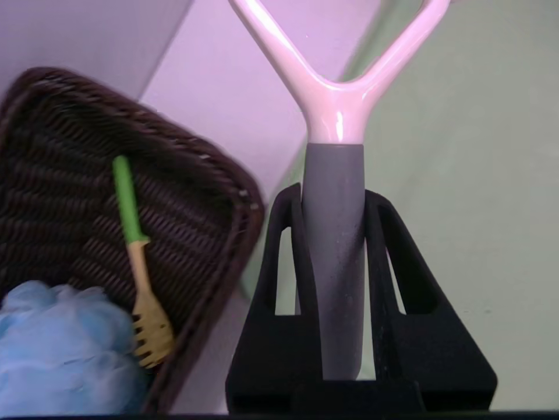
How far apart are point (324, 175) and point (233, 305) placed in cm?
23.7

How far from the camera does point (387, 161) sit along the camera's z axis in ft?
0.953

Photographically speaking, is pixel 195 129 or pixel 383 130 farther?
pixel 195 129

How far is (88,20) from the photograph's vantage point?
0.282m

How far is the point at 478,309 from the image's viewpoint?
0.859ft

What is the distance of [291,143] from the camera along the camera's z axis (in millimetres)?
319

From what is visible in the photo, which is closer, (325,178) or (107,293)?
(325,178)

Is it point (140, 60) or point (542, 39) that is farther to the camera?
point (140, 60)

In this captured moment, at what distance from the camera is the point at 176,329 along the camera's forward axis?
31.9 centimetres

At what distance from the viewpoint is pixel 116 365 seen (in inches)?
10.06

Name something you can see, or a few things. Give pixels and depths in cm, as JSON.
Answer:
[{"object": "peeler", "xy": [336, 110], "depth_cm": 10.5}, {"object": "green-handled fork", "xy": [135, 244], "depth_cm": 32.1}, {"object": "blue bath sponge", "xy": [38, 350], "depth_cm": 23.8}]

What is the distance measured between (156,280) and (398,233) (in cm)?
27.3

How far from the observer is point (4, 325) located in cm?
25.6

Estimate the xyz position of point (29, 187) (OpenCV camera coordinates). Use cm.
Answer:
(-18.6, -1.7, 29.3)

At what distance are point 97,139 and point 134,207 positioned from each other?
62 mm

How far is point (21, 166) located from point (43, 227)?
58mm

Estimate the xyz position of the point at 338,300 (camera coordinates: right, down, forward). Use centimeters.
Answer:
(1.8, 2.7, 11.1)

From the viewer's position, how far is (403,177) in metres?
0.286
